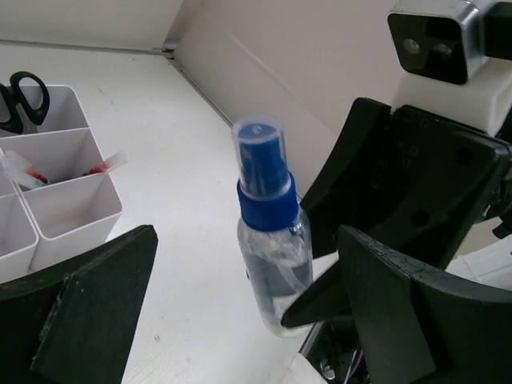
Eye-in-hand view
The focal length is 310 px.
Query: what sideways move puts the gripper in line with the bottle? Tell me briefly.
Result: Approximately 1.2 cm to the right.
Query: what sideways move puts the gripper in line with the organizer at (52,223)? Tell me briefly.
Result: Approximately 23.8 cm to the left.
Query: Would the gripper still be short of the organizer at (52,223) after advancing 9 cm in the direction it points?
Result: yes
